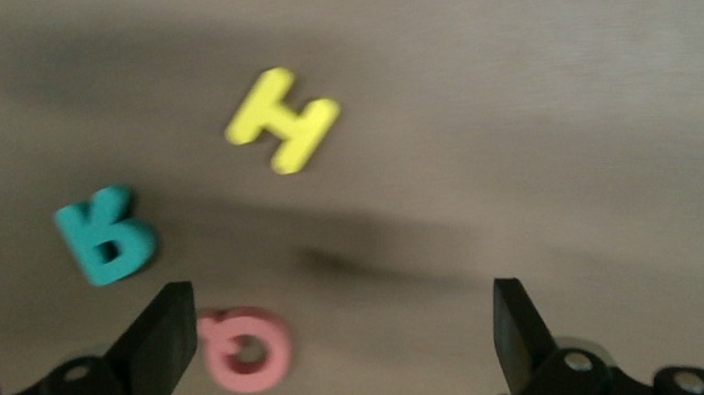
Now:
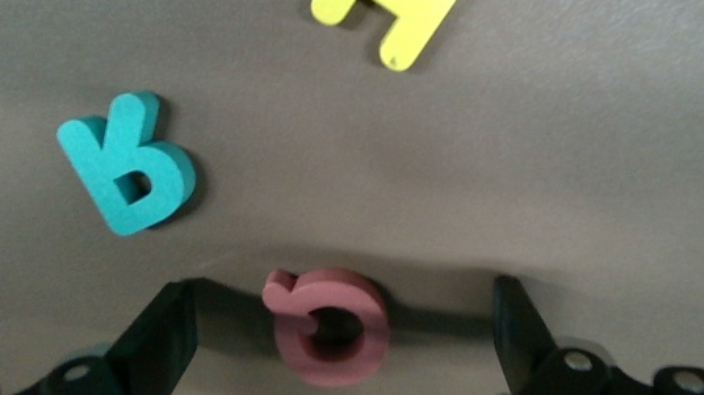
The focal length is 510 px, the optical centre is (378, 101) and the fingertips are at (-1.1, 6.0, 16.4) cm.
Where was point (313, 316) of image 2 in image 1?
[235, 342]
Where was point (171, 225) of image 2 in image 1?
[134, 278]
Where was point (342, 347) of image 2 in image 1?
[255, 364]
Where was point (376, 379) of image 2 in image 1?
[283, 388]
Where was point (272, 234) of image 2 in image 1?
[206, 283]
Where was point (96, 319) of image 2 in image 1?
[78, 346]
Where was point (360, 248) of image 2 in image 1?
[270, 292]
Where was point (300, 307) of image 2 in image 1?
[225, 334]
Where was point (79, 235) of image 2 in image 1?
[68, 285]
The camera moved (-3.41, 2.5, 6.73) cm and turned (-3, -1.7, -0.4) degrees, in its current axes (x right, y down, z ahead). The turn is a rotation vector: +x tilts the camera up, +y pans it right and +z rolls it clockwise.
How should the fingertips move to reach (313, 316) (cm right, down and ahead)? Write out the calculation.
Match in image 1: (235, 342)
Lens distortion: small
Without the rotation = (235, 342) rotated by (3, 1.7, 0.4) degrees = (253, 307)
Disparity in x = 253 − 313 = -60 px
Pixels from centre = 253 − 378 = -125 px
Depth = (focal length × move right − pixels from centre × move ahead) / disparity = (510 × (-3.41) − (-125) × 6.73) / (-60) = (-1739.1 − (-841.25)) / (-60) = -897.85 / (-60) = 15.0 cm
Right of the camera = (x − centre x) × depth / focal length = (313 − 378) × 15.0 / 510 = -1.9 cm
Down from the camera = (y − centre y) × depth / focal length = (316 − 101) × 15.0 / 510 = 6.3 cm
Offset = (right, down, depth) − fingertips = (-1.9, 6.3, 15.0) − (-1.1, 6.0, 16.4) = (-0.8, 0.3, -1.4) cm
Is that point where the fingertips would close? yes
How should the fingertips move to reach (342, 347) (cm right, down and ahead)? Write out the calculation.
Match in image 1: (255, 364)
Lens distortion: small
Without the rotation = (255, 364) rotated by (3, 1.7, 0.4) degrees = (272, 329)
Disparity in x = 272 − 342 = -70 px
Pixels from centre = 272 − 378 = -106 px
Depth = (focal length × move right − pixels from centre × move ahead) / disparity = (510 × (-3.41) − (-106) × 6.73) / (-70) = (-1739.1 − (-713.38)) / (-70) = -1025.72 / (-70) = 14.7 cm
Right of the camera = (x − centre x) × depth / focal length = (342 − 378) × 14.7 / 510 = -1.0 cm
Down from the camera = (y − centre y) × depth / focal length = (347 − 101) × 14.7 / 510 = 7.1 cm
Offset = (right, down, depth) − fingertips = (-1.0, 7.1, 14.7) − (-1.1, 6.0, 16.4) = (0.1, 1.1, -1.7) cm
Is that point where the fingertips would close? yes
